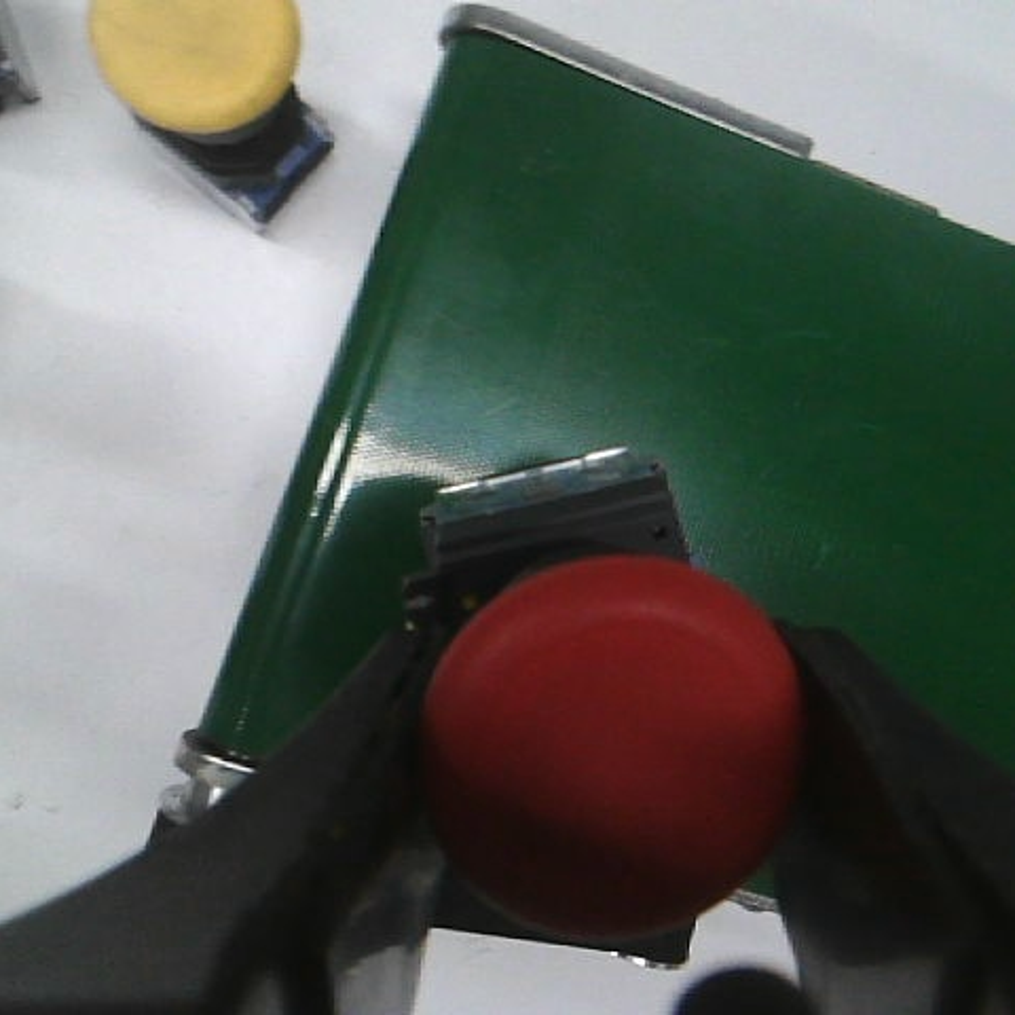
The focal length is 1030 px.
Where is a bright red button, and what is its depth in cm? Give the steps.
Position in the image: (612, 724)
Edges: (613, 557), (613, 935)
Apparent span = 935 - 557 = 378 px
Physical span ≈ 3.6 cm
Distance = focal length · physical span / apparent span = 1030 · 3.6 / 378 = 9.8 cm
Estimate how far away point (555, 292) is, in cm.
21.0
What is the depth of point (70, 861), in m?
0.250
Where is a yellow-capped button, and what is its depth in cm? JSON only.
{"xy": [204, 68], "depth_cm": 19.5}
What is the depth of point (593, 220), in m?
0.212
